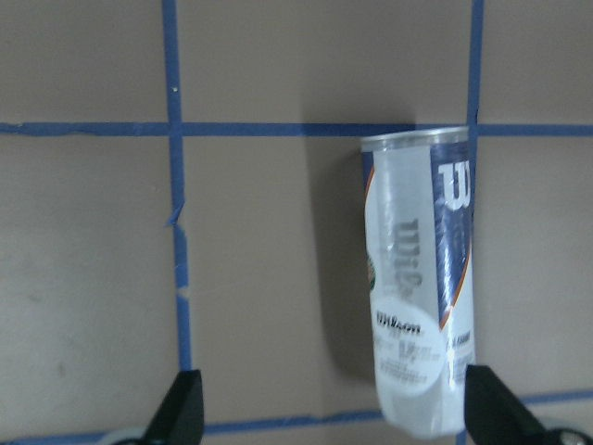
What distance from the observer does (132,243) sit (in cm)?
32.7

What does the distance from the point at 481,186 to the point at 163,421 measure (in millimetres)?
320

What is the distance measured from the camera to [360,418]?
1.217ft

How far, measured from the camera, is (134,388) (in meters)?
0.341

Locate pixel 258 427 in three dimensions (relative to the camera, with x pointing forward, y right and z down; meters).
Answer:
(0.359, -0.033, 0.171)

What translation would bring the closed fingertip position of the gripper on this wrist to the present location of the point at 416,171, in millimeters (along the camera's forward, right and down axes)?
(116, 64, -90)

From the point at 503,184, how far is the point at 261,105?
21.1 cm

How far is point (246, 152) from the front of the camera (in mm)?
330

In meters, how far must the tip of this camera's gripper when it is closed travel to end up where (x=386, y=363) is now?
0.171

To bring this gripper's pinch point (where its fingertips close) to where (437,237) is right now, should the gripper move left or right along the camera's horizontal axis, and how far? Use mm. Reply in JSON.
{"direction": "right", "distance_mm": 79}

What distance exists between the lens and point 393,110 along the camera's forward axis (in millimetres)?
342

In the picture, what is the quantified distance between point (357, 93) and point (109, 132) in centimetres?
18.8

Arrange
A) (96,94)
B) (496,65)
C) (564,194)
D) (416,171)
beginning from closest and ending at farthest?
(416,171) < (96,94) < (496,65) < (564,194)

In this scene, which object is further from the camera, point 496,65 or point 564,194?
point 564,194

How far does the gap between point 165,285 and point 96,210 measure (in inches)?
2.96

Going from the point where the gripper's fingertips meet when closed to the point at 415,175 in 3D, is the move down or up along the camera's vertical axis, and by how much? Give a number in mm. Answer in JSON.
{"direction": "up", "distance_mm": 88}

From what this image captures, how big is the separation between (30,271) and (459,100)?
357mm

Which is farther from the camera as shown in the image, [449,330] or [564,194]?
[564,194]

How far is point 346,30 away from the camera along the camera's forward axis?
0.329 meters

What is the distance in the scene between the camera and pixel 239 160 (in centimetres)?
33.0

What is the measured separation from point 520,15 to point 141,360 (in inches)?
16.11

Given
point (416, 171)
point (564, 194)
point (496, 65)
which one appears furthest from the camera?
point (564, 194)

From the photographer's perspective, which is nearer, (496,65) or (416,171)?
(416,171)

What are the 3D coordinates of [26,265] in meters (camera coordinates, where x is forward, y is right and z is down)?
(0.319, -0.202, 0.032)

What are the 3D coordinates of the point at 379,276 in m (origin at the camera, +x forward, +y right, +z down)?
(0.306, 0.057, 0.038)

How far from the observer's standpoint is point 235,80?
1.058 feet

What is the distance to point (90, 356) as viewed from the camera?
1.095 feet
